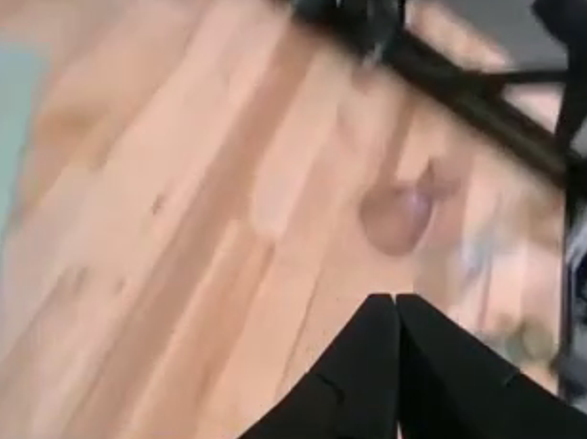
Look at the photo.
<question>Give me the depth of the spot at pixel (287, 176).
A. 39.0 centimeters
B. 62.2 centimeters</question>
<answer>B.</answer>
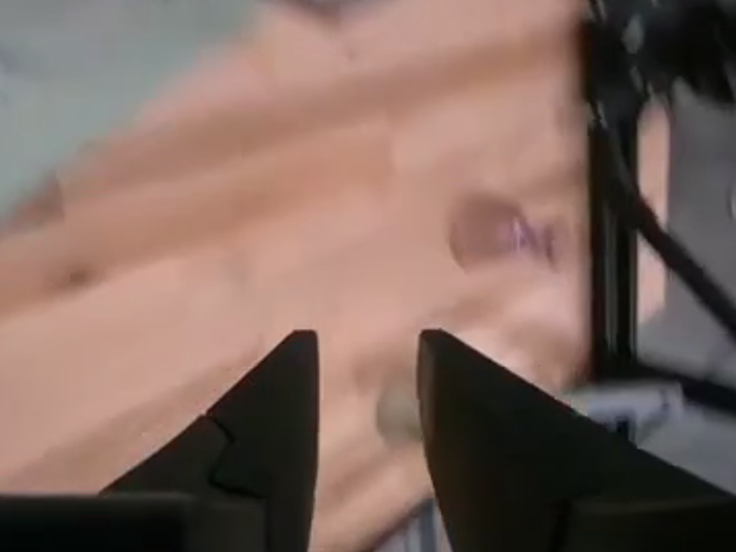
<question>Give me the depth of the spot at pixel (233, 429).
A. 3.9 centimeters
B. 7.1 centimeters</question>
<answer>B.</answer>
